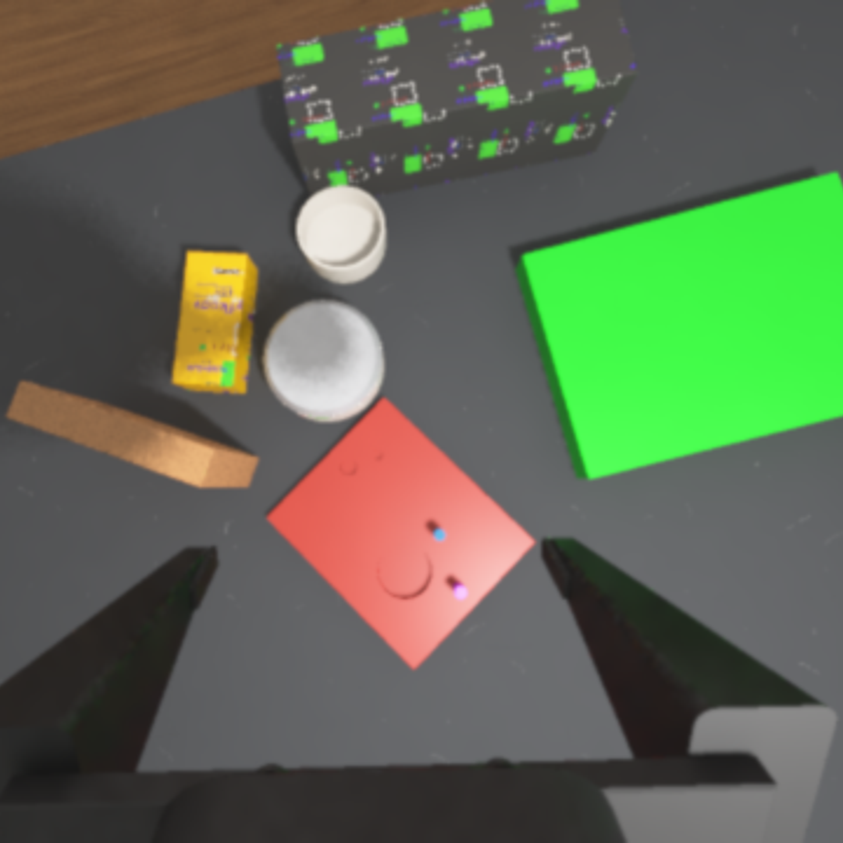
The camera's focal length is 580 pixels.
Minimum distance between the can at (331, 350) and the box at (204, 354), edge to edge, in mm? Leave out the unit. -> 20
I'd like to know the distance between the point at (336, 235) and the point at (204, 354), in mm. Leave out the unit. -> 137
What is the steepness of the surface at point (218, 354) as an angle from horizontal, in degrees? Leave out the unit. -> 0
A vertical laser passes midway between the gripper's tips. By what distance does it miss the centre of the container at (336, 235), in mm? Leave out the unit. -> 213
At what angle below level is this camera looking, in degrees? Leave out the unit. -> 83
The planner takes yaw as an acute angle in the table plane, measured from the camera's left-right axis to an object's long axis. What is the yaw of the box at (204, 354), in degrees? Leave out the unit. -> 86
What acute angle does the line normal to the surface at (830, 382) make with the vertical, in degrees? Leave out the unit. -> 0
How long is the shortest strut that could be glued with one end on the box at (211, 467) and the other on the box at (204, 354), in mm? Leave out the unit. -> 31
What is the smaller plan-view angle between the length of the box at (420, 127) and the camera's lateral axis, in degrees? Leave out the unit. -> 10
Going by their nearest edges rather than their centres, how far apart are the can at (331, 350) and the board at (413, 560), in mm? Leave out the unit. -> 6
